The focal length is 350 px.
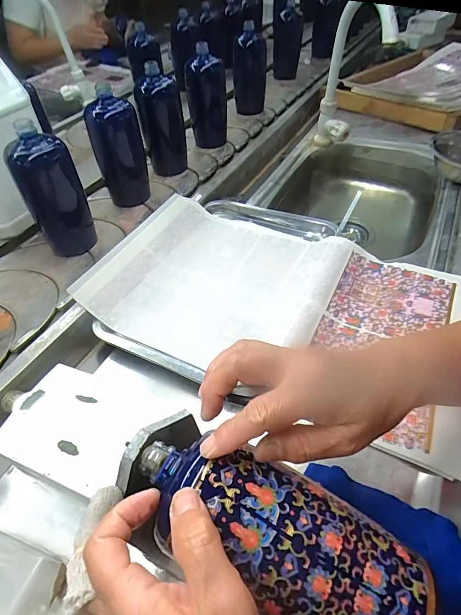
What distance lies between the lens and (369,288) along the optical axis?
493mm

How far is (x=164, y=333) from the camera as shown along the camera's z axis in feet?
1.550

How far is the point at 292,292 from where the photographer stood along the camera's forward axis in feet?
1.600

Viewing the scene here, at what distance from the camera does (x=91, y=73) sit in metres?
1.374

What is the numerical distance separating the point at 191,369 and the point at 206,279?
173mm

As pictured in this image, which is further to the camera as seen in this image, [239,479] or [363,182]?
[363,182]

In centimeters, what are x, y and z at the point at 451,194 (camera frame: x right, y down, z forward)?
(39.7, -20.4, 63.3)

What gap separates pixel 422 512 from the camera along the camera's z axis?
282 mm

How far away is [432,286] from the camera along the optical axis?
48.1 centimetres

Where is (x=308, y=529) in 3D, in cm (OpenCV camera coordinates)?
(4.5, 12.7, 20.2)

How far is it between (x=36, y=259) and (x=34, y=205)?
9.7 centimetres

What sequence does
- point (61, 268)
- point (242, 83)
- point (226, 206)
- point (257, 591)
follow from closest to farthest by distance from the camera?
1. point (257, 591)
2. point (61, 268)
3. point (226, 206)
4. point (242, 83)

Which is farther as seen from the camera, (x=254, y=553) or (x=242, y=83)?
(x=242, y=83)

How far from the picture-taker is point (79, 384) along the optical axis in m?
0.385

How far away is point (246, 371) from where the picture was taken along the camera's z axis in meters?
0.221

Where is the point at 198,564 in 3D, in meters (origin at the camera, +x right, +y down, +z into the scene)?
(-0.015, 0.121, 0.165)

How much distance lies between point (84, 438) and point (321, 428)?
23.9 centimetres

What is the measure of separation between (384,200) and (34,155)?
665mm

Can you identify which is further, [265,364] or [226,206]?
[226,206]

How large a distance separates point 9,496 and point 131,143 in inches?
21.36

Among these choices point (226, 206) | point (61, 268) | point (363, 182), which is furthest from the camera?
point (363, 182)

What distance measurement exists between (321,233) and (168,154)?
376 millimetres

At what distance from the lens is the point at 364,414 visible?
210mm
